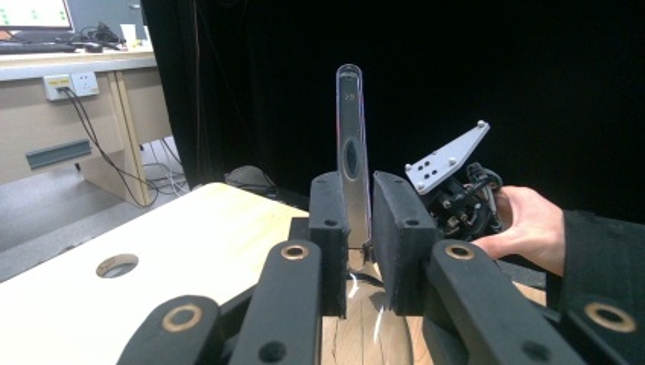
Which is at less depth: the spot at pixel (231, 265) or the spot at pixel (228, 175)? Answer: The spot at pixel (231, 265).
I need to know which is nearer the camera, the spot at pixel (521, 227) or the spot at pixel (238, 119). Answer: The spot at pixel (521, 227).
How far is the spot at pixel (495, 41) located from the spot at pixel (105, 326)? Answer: 0.986 m.
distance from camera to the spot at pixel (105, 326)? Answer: 0.347 m.
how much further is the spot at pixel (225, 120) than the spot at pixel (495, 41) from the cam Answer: 0.608 m.
